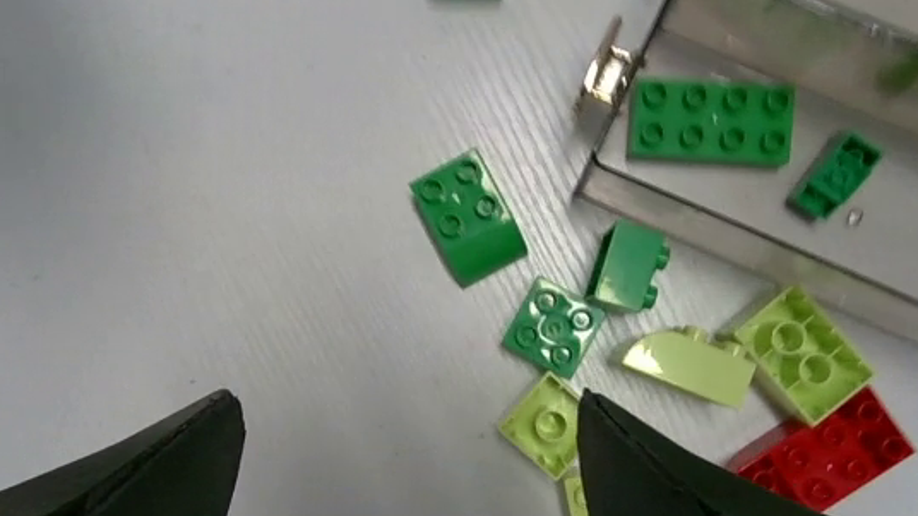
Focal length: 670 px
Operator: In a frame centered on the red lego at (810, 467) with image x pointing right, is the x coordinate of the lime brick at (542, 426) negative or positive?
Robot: negative
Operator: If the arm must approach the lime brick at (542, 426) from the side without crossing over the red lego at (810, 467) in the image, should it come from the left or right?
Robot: left
